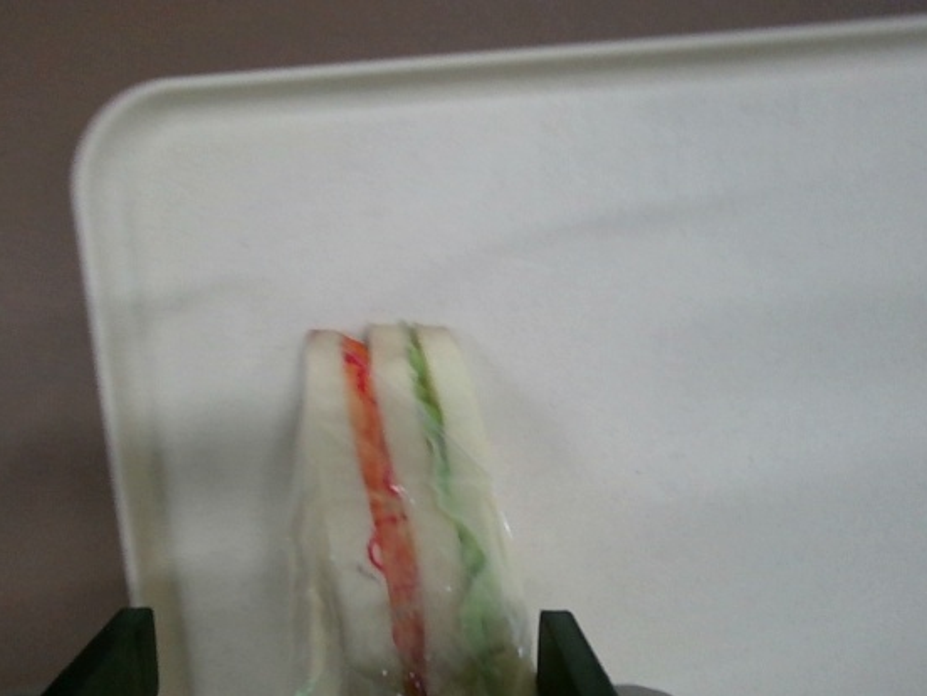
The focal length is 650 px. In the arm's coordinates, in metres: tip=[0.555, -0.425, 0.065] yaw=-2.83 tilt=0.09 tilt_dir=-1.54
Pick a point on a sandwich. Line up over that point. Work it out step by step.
Sandwich: pixel (397, 555)
Where the gripper would land: (352, 621)
Error right in the picture ≈ 0.012 m
Error up in the picture ≈ 0.020 m
Picture right, in the arm's axes = (cos(yaw), sin(yaw)) = (cos(-2.83), sin(-2.83)) = (-0.952, -0.307)
Picture up, in the arm's axes = (-sin(yaw), cos(yaw)) = (0.307, -0.952)
Move = error right × picture right + error up × picture up = 0.012 × (-0.952, -0.307) + 0.020 × (0.307, -0.952) = (-0.005, -0.023) m
Target = tip + move = (0.555, -0.425) + (-0.005, -0.023) = (0.550, -0.448) m
Length of the move = √((-0.005)² + (-0.023)²) = 0.024 m
Lined up to begin with (within 0.02 m)? 0.024 ≥ 0.02, so no
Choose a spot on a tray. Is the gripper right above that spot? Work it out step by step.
Tray: pixel (699, 254)
Where the gripper would land: (352, 621)
Error right in the picture ≈ 0.115 m
Error up in the picture ≈ 0.100 m
Picture right, in the arm's axes = (cos(yaw), sin(yaw)) = (cos(-2.83), sin(-2.83)) = (-0.952, -0.307)
Picture up, in the arm's axes = (-sin(yaw), cos(yaw)) = (0.307, -0.952)
Move = error right × picture right + error up × picture up = 0.115 × (-0.952, -0.307) + 0.100 × (0.307, -0.952) = (-0.079, -0.131) m
Target = tip + move = (0.555, -0.425) + (-0.079, -0.131) = (0.476, -0.556) m
Length of the move = √((-0.079)² + (-0.131)²) = 0.153 m
Lined up (within 0.02 m)? 0.153 ≥ 0.02, so no
